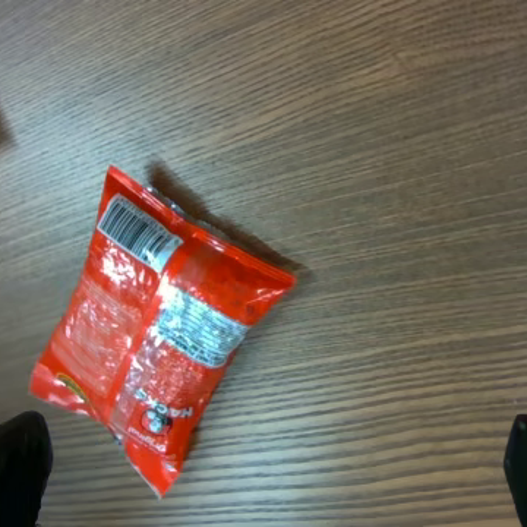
Q: The white barcode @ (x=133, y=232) left of gripper? (yes/no)
A: yes
Q: Which horizontal side of the robot's hand does the bag @ (x=173, y=294) occupy in the photo?
A: left
